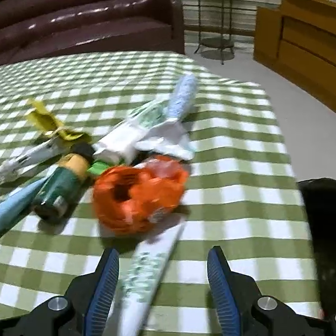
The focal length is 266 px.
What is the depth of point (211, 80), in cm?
36.0
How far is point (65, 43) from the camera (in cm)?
149.1
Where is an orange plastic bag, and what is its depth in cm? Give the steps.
Pixel: (138, 195)
Edges: (93, 210), (185, 185)
Apparent size = √((185 − 93)² + (210 − 185)²) = 95 px
Real size ≈ 5.4 cm
Depth = focal length × real size / apparent size = 266 × 5.4 / 95 = 15.1 cm
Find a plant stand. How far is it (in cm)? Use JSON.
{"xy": [216, 43], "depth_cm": 192.6}
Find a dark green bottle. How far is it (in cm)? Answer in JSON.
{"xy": [61, 186], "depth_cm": 16.6}
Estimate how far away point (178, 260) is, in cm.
14.5
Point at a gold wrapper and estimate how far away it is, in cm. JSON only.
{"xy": [48, 122], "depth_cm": 22.9}
